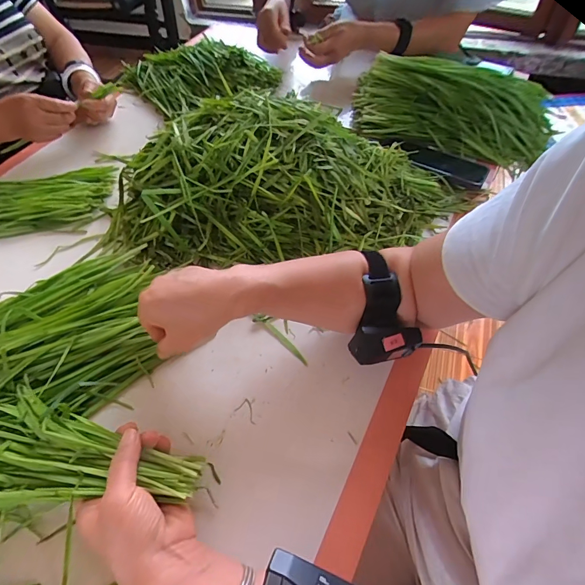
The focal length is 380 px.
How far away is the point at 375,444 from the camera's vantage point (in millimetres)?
369

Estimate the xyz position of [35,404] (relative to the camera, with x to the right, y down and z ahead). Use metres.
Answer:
(-0.248, 0.109, 0.365)

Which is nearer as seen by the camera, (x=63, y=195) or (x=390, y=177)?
(x=390, y=177)

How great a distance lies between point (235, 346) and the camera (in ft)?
1.45

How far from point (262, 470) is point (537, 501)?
22.4 centimetres

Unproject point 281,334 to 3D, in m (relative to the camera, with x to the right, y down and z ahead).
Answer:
(-0.013, 0.049, 0.441)

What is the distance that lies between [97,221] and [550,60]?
2.37 m

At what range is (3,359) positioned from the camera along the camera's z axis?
40.4 cm

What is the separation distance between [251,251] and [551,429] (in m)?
0.38

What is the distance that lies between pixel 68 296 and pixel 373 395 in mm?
381

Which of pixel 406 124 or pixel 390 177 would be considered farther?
pixel 406 124

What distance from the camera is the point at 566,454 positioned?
0.22m

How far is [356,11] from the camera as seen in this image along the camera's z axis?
44.22 inches

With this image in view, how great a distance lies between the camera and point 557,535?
0.740 ft

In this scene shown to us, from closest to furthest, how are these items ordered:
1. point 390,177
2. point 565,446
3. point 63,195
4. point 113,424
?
point 565,446 < point 113,424 < point 390,177 < point 63,195

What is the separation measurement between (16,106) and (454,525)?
2.828 ft

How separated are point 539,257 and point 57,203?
0.63 meters

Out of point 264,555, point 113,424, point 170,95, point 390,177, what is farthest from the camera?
point 170,95

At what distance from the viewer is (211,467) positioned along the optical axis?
0.36 m

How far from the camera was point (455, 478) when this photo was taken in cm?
38.7

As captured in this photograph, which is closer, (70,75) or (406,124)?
(406,124)

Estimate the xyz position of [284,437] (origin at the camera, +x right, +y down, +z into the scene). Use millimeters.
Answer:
(-8, 145, 378)

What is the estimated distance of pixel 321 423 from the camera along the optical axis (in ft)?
1.27
